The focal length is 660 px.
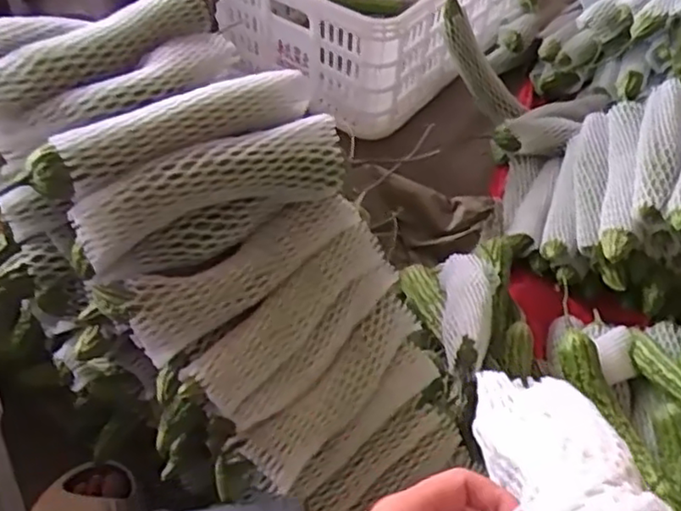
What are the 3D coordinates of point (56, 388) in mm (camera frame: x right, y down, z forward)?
(-320, 150, 739)

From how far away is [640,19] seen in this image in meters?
1.065

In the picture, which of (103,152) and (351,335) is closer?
(103,152)

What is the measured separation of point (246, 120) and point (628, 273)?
0.598 m

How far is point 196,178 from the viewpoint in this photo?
525 mm

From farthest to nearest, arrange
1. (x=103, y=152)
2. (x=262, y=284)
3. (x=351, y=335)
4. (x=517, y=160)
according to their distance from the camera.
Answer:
1. (x=517, y=160)
2. (x=351, y=335)
3. (x=262, y=284)
4. (x=103, y=152)

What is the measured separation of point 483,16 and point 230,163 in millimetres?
988

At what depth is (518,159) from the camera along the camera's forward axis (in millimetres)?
1100

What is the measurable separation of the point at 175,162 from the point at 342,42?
0.637 meters

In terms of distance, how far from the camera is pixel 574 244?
3.002 feet

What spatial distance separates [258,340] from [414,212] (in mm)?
486

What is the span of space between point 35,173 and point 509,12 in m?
1.210

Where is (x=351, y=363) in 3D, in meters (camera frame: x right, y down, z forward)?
(0.011, 0.101, 0.616)

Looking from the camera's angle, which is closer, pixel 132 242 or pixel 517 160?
pixel 132 242

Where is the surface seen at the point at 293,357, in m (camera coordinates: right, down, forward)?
(-0.041, 0.089, 0.574)

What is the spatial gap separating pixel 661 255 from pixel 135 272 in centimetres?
67.3

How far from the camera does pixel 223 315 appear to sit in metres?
0.552

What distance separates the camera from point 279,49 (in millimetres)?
1175

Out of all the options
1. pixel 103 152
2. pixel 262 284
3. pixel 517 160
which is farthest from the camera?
pixel 517 160

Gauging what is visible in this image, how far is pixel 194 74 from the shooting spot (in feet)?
1.951

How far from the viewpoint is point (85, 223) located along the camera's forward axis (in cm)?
49.4

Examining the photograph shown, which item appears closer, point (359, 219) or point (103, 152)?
point (103, 152)

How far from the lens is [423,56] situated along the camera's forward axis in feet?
3.870
